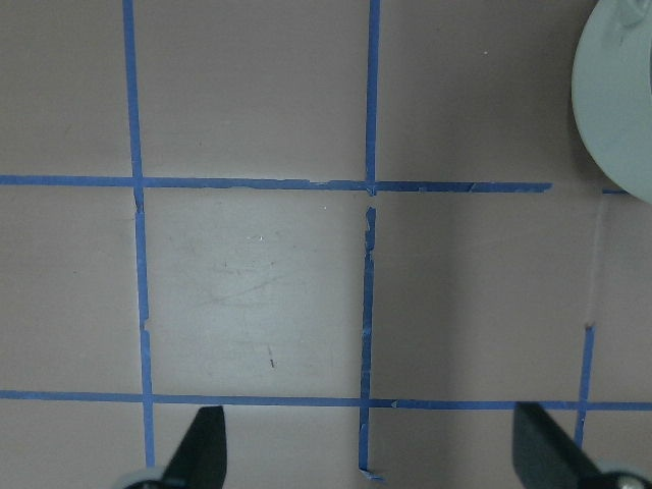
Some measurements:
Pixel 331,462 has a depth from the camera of 533 mm.
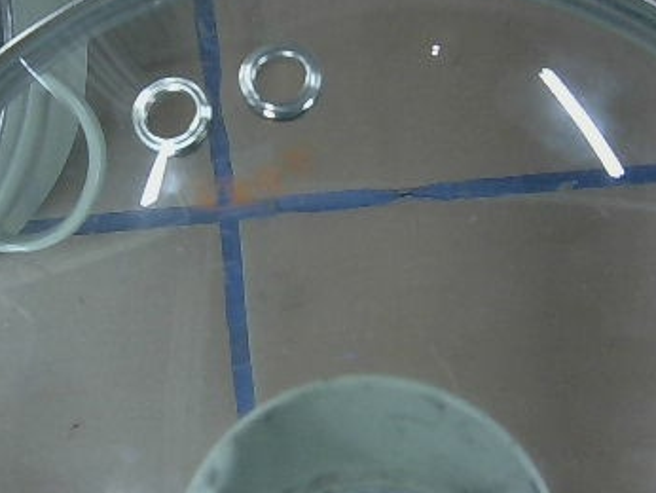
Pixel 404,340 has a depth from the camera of 467 mm.
